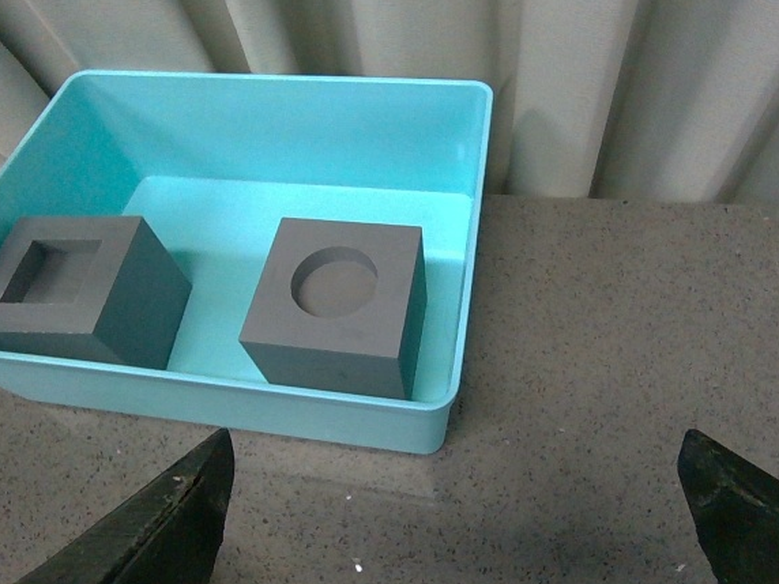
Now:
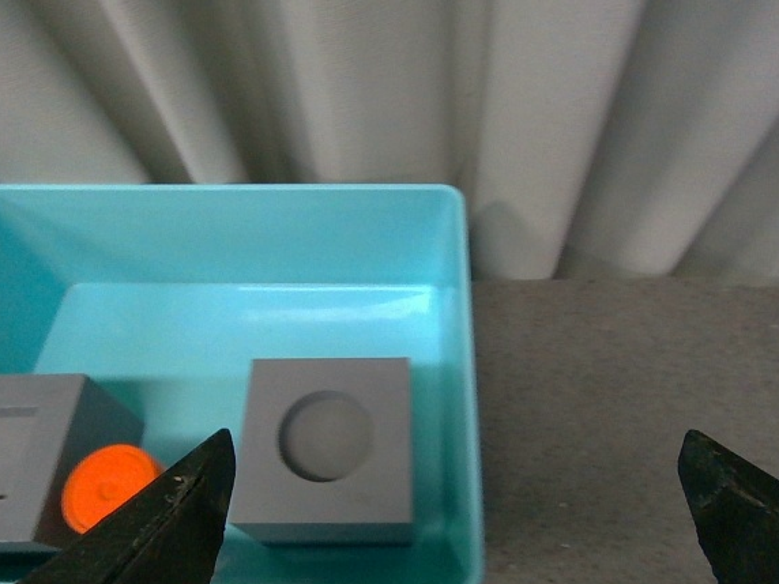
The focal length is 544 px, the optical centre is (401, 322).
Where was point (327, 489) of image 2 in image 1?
[327, 323]
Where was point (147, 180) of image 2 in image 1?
[210, 71]
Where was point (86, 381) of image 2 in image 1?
[143, 224]
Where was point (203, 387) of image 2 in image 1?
[245, 265]
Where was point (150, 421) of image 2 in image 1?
[197, 283]
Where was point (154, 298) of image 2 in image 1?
[212, 191]
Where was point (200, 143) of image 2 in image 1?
[257, 30]
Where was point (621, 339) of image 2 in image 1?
[648, 255]
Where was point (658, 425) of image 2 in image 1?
[673, 334]
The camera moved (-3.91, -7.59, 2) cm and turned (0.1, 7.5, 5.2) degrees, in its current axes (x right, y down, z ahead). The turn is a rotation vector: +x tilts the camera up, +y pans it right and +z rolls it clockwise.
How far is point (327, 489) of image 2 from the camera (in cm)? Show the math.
Match in image 1: (327, 323)
Lens distortion: small
With the camera's turn undone = (327, 323) rotated by (-0.1, -7.5, -5.2) degrees = (253, 334)
Shift in y = 334 - 489 = -155 px
Pixels from centre = 334 - 322 = 12 px
Depth = (focal length * move down - pixels from centre * move ahead) / shift = (544 * (-7.59) - 12 * 2) / (-155) = (-4128.96 - 24) / (-155) = -4152.96 / (-155) = 26.8 cm
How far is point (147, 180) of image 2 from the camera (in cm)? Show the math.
Match in image 1: (210, 71)
Lens distortion: small
With the camera's turn undone = (210, 71) rotated by (-0.1, -7.5, -5.2) degrees = (102, 80)
Shift in y = 80 - 180 = -100 px
Pixels from centre = 80 - 322 = -242 px
Depth = (focal length * move down - pixels from centre * move ahead) / shift = (544 * (-7.59) - (-242) * 2) / (-100) = (-4128.96 - (-484)) / (-100) = -3644.96 / (-100) = 36.4 cm
